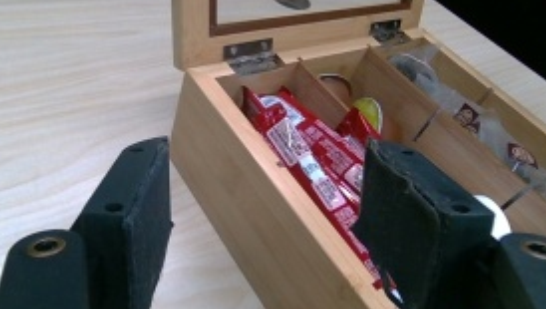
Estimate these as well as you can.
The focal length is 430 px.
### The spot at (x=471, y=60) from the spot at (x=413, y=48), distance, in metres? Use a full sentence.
The spot at (x=471, y=60) and the spot at (x=413, y=48) are 0.220 m apart.

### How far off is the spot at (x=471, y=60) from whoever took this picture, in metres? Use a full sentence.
The z-distance from the camera to the spot at (x=471, y=60) is 0.539 m.

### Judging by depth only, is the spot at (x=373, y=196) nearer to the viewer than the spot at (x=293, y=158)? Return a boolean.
True

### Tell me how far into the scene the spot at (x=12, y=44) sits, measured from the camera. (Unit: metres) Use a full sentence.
Relative to the camera, the spot at (x=12, y=44) sits at a depth of 0.315 m.

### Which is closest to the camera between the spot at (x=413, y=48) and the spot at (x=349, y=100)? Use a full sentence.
Between the spot at (x=413, y=48) and the spot at (x=349, y=100), the lens is nearest to the spot at (x=349, y=100).

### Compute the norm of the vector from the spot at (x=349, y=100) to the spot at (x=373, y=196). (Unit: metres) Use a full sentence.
As the crow flies, the spot at (x=349, y=100) to the spot at (x=373, y=196) is 0.218 m.

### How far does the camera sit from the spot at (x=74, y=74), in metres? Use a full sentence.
The estimated depth of the spot at (x=74, y=74) from the camera is 0.315 m.

